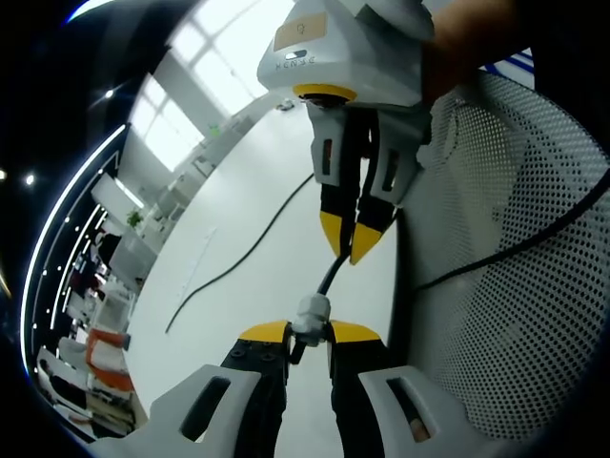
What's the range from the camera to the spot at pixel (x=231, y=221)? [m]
0.604 m.
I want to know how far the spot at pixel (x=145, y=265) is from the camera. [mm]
1130 mm.
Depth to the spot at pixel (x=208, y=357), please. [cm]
31.9 cm.
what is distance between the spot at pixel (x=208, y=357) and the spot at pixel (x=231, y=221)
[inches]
16.1 in.
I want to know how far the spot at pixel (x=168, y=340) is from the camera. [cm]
41.8 cm.
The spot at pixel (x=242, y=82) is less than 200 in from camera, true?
Yep.
